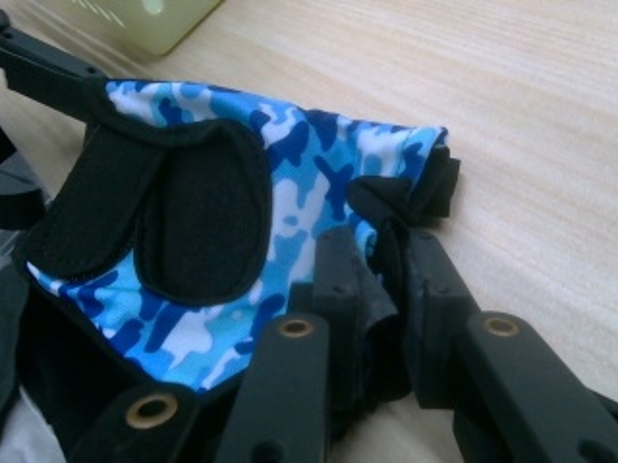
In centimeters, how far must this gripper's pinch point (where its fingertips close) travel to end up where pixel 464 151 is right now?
4.7

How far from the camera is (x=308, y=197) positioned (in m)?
0.096

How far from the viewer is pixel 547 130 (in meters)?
0.116

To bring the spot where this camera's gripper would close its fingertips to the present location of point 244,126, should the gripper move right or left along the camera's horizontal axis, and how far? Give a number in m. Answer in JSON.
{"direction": "left", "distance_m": 0.030}

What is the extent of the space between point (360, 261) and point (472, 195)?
0.160 ft

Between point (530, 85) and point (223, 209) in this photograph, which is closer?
point (223, 209)

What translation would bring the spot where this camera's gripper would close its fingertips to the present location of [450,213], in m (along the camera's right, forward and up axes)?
(0.025, 0.004, 0.014)

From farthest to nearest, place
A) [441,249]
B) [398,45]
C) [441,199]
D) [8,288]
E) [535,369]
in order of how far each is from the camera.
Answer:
[8,288] > [398,45] > [441,199] > [441,249] > [535,369]

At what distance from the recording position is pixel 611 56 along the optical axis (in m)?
0.119

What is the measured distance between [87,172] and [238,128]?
0.181ft

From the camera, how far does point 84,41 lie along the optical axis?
245 mm

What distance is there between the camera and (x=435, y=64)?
0.466 feet

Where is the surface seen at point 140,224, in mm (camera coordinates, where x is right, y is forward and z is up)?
(-44, 113, 2)

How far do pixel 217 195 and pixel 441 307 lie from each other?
2.26 inches

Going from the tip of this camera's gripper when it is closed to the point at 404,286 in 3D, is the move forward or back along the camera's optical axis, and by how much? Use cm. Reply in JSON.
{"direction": "back", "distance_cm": 3.0}

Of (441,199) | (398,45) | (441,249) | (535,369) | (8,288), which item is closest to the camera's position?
(535,369)

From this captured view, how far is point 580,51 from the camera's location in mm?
123

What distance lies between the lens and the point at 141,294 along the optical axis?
0.115m

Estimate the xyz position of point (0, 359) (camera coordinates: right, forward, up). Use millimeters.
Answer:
(-177, 250, -74)

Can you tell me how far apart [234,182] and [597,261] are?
0.088m

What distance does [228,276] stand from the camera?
9.6 cm

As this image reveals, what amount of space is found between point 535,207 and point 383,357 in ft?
0.199

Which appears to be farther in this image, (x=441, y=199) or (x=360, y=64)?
(x=360, y=64)

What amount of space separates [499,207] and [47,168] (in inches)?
7.74

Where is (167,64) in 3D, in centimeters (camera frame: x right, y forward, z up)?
(-6.7, 20.3, 8.0)

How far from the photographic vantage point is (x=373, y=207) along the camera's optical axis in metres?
0.093

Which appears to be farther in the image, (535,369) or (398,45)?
(398,45)
